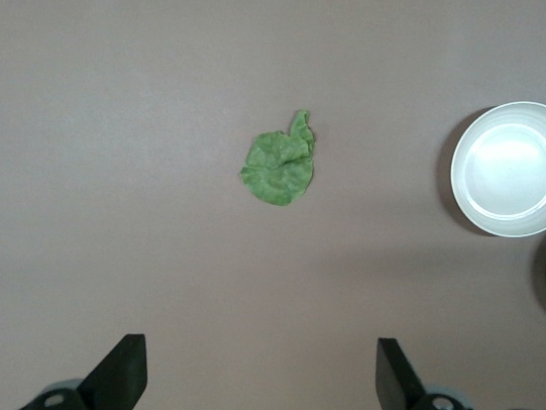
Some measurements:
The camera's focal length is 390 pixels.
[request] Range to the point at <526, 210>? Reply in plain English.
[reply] The depth is 0.574 m.
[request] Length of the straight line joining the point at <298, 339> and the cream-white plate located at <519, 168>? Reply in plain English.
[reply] About 0.428 m.
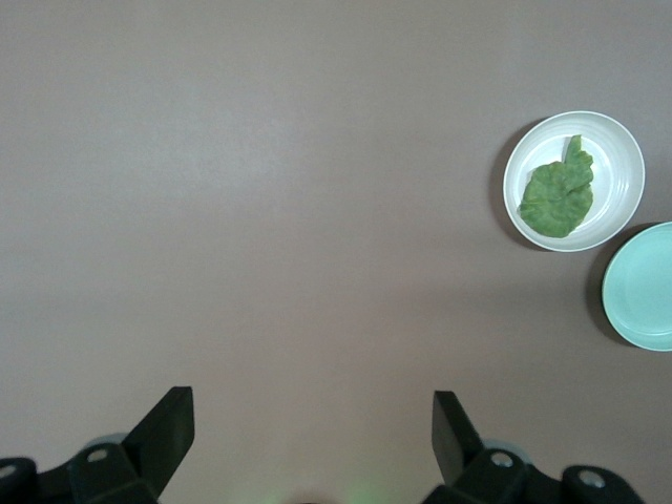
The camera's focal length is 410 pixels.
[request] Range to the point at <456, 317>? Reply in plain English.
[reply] The depth is 0.639 m.
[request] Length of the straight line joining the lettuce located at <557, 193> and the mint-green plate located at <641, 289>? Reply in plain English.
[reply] About 0.204 m.
